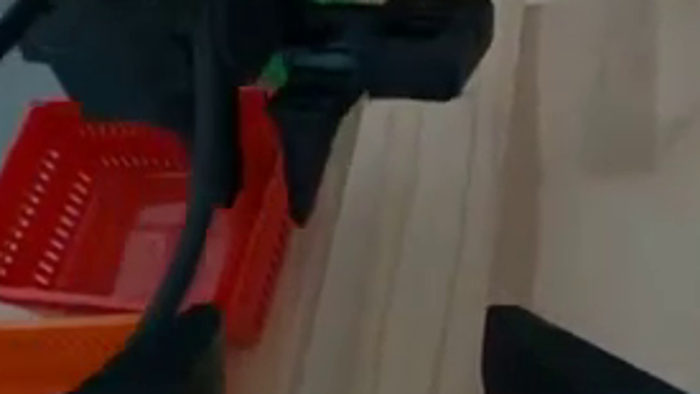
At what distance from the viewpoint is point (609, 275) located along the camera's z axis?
50.0 cm

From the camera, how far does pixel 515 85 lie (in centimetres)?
59.5

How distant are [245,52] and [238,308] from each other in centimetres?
14.2

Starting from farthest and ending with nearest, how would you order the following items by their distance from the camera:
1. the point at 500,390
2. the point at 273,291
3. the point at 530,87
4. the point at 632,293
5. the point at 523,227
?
the point at 530,87, the point at 523,227, the point at 632,293, the point at 273,291, the point at 500,390

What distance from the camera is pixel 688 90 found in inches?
21.63

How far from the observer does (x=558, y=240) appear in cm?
52.3

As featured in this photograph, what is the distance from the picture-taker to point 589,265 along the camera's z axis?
50.7cm

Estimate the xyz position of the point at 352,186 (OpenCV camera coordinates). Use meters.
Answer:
(0.001, -0.007, 0.595)

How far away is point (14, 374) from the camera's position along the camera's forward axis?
38.1 centimetres

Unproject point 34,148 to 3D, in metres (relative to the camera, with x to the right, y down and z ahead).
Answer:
(-0.171, -0.026, 0.434)

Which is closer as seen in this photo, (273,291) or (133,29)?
(133,29)

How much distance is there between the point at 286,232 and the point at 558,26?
312mm

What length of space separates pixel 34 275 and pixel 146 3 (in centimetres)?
24.7

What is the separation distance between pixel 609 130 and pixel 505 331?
478mm

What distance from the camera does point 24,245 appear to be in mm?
427

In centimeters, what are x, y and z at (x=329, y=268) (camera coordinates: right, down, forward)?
(-1.5, 4.9, 56.4)

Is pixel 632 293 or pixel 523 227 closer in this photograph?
pixel 632 293

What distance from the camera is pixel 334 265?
1.851 feet

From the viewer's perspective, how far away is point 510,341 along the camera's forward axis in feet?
0.323

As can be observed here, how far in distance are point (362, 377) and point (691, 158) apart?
24.4 centimetres

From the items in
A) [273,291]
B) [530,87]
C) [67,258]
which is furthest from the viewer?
[530,87]

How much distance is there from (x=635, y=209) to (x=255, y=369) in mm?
271

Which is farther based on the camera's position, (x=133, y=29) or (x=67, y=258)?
(x=67, y=258)
